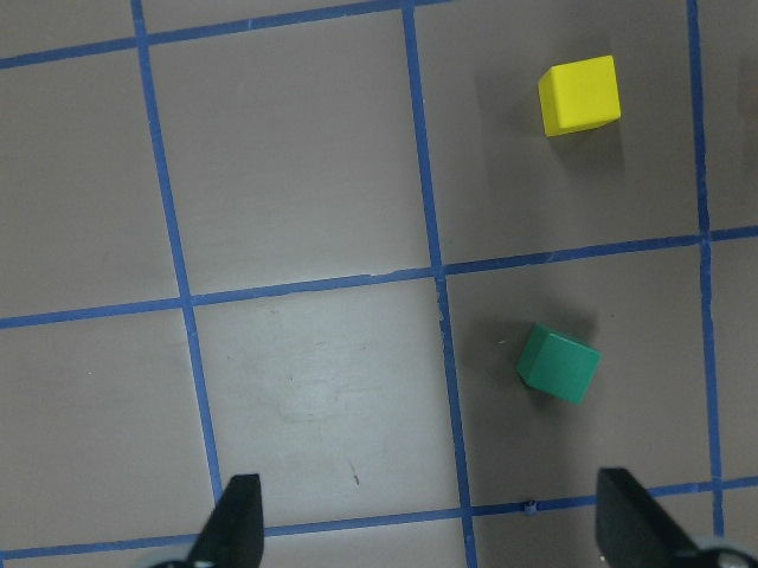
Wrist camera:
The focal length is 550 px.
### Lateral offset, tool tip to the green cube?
It comes to 13 centimeters to the right.

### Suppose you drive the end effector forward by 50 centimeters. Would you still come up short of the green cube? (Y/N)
N.

